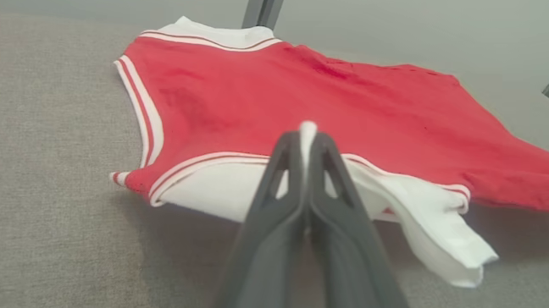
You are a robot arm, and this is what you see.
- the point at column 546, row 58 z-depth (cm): 109.0
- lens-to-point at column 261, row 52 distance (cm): 43.6
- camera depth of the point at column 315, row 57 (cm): 44.2
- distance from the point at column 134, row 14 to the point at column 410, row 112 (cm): 50.9
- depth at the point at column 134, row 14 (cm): 69.5
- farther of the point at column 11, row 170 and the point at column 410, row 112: point at column 410, row 112
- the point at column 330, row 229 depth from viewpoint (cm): 7.8
